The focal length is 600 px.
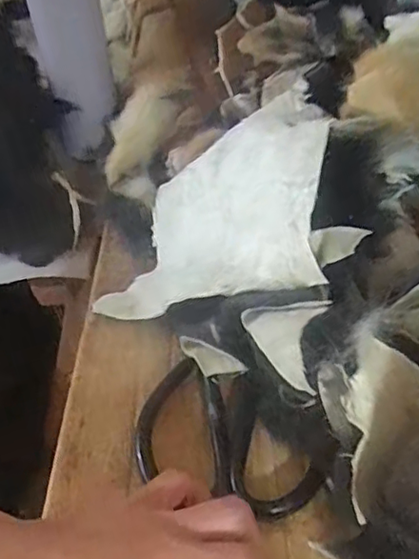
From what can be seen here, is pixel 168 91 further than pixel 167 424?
Yes

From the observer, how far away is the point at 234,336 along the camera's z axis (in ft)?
1.16

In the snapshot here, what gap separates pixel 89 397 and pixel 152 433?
4.9cm

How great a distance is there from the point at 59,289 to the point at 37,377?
24.3 centimetres

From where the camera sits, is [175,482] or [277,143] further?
[277,143]

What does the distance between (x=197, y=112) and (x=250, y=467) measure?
33.5 cm

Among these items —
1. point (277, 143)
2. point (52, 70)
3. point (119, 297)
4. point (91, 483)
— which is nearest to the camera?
point (91, 483)

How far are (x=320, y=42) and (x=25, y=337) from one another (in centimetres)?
49.8

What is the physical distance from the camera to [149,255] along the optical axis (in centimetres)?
45.9

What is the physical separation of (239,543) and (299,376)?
0.329ft

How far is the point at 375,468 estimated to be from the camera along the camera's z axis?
28.8 cm

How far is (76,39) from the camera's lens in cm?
79.7

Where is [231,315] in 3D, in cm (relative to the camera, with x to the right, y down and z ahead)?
(1.3, 2.2, 35.7)

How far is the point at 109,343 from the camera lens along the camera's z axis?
0.40m

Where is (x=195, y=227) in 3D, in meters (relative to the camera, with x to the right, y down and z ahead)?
(-0.010, -0.036, 0.418)

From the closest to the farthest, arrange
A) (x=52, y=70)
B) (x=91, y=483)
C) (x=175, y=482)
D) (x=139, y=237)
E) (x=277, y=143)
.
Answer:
1. (x=175, y=482)
2. (x=91, y=483)
3. (x=277, y=143)
4. (x=139, y=237)
5. (x=52, y=70)

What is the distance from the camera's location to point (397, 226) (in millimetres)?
350

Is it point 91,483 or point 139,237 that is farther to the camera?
point 139,237

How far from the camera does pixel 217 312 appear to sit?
1.191 ft

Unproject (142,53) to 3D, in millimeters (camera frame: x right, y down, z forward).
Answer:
(-66, -221, 599)

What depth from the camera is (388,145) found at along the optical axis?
0.35 meters

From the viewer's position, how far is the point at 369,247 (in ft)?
1.17

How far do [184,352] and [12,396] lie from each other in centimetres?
52.5
